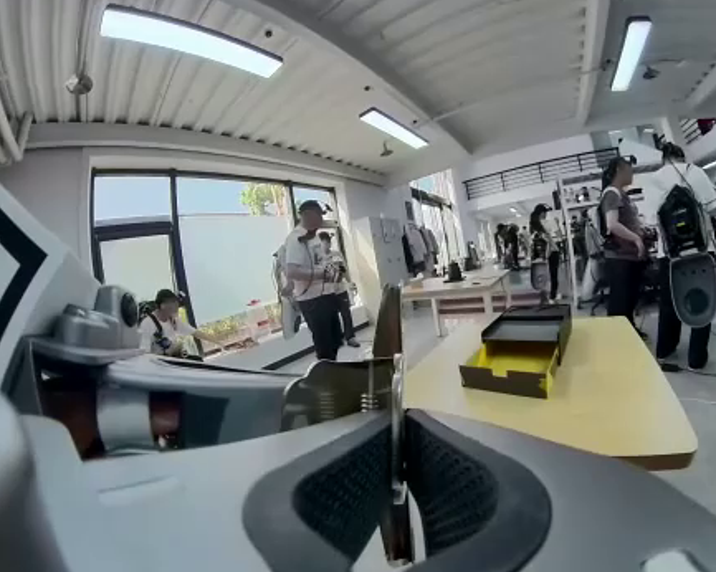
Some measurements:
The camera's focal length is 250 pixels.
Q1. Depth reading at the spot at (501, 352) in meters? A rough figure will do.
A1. 1.9

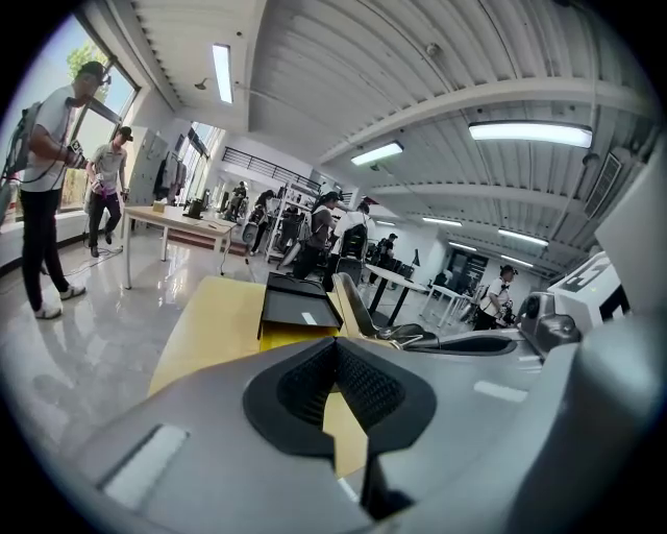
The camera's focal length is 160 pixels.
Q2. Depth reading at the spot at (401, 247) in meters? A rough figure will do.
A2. 14.6

